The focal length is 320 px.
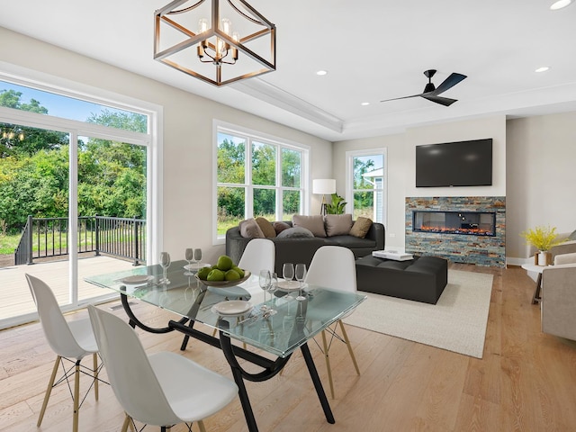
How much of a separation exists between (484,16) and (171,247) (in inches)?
163

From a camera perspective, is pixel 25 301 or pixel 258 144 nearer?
pixel 25 301

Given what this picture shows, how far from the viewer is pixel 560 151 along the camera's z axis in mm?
5285

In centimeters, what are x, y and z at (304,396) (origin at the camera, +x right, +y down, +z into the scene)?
(10, 107, 188)

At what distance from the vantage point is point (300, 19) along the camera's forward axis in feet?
9.25

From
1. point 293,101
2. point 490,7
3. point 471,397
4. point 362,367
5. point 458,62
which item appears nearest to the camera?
point 471,397

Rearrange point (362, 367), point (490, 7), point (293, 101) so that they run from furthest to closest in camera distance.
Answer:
point (293, 101)
point (490, 7)
point (362, 367)

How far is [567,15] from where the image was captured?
2.83 m

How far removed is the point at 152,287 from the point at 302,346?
962mm

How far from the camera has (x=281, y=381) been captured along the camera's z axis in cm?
204

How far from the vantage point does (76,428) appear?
4.85 ft

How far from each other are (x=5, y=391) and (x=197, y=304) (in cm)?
143

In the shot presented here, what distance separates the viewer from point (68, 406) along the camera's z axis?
1.79 meters

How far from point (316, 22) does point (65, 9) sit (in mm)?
2087

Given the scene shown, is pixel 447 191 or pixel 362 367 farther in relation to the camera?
pixel 447 191

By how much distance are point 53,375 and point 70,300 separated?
82.1 inches

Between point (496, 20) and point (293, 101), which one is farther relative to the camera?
point (293, 101)

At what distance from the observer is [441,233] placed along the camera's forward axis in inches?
236

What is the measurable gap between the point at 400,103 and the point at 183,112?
3.58 meters

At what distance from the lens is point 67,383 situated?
198 cm

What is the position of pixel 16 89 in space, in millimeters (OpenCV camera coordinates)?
(-2506, -1168, 2910)

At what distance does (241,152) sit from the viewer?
17.8 ft

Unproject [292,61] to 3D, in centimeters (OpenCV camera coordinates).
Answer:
(6, -182, 372)
